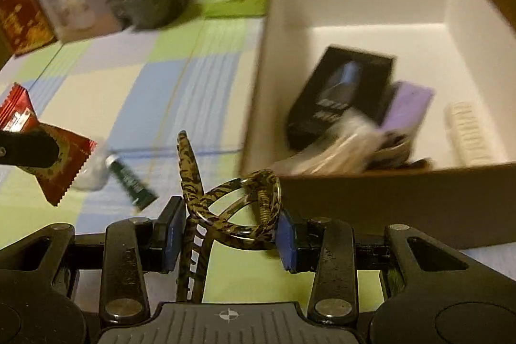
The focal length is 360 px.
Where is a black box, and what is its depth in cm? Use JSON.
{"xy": [347, 78], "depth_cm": 33.9}
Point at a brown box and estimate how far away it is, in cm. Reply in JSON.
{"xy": [416, 8], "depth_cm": 43.3}
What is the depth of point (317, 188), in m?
0.19
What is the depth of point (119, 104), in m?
0.47
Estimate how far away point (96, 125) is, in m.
0.45
